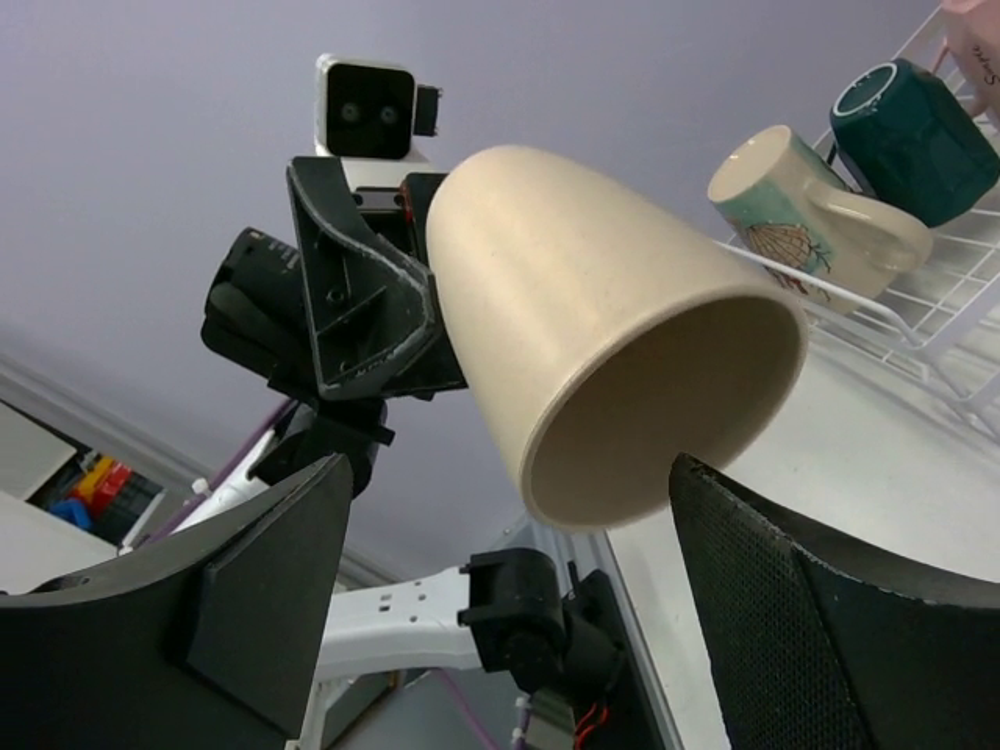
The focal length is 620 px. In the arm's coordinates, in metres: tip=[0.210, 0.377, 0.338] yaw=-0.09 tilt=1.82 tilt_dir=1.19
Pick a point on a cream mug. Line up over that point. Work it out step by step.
Cream mug: pixel (799, 196)
Spot straight below the gripper: (550, 490)
Offset right in the image: about 0.138 m
Offset up in the image: about 0.322 m
Image right, in the arm's axes = (cos(yaw), sin(yaw)) = (cos(-0.09), sin(-0.09)) = (0.996, -0.090)
Image up, in the arm's axes = (-sin(yaw), cos(yaw)) = (0.090, 0.996)
Move = offset right * image right + offset up * image up = 0.138 * (0.996, -0.090) + 0.322 * (0.090, 0.996) = (0.166, 0.308) m
Goal = tip + move = (0.210, 0.377) + (0.166, 0.308) = (0.376, 0.685) m
Distance to move = sqrt(0.166^2 + 0.308^2) = 0.350 m
Lined up before moving (within 0.02 m)? 0.350 >= 0.02, so no
